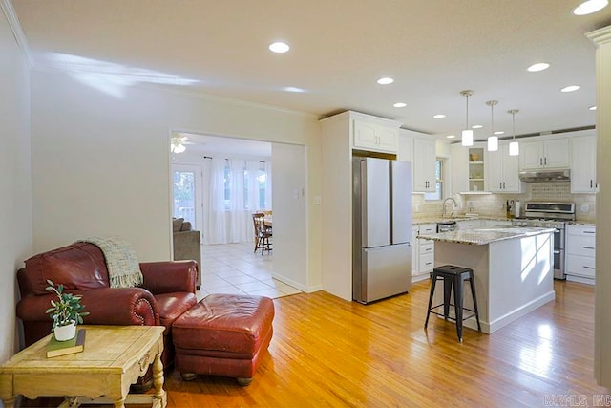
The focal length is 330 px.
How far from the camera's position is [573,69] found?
2812 millimetres

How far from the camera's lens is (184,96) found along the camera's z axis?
135 inches

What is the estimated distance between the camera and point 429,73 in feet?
9.53

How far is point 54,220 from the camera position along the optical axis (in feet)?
9.30

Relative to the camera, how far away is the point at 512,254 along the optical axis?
11.0ft

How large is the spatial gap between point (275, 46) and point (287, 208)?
107 inches

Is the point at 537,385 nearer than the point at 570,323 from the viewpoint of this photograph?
Yes

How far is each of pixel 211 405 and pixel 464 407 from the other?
157 cm

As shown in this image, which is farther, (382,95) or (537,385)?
(382,95)

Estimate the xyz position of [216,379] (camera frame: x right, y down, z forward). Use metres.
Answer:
(-0.64, 1.26, 2.35)

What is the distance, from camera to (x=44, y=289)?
205cm

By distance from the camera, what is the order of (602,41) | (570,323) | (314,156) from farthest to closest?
1. (314,156)
2. (570,323)
3. (602,41)

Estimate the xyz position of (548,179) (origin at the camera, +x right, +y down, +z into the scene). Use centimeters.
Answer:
(409, -42, 550)

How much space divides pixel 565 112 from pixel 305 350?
4.45 metres

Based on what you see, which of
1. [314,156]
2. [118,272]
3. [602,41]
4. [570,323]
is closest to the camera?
[602,41]

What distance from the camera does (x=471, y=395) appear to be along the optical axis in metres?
2.13

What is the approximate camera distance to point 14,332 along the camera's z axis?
79.0 inches

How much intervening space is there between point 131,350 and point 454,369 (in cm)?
222

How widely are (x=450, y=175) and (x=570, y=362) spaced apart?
426 cm

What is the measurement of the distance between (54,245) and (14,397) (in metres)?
1.64

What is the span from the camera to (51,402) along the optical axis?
7.00 ft

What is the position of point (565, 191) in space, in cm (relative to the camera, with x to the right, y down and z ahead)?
(440, -21, 553)

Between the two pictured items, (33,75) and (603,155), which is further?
(33,75)
